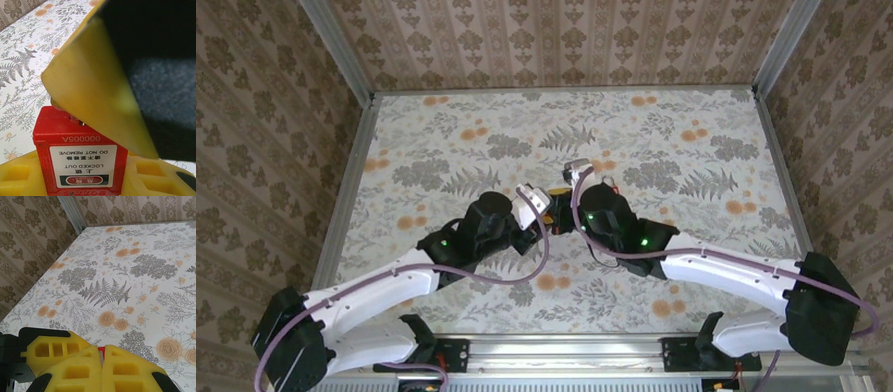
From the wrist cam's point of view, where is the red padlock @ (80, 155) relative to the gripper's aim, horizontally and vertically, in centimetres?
Left 0.1 cm, up 2.3 cm.

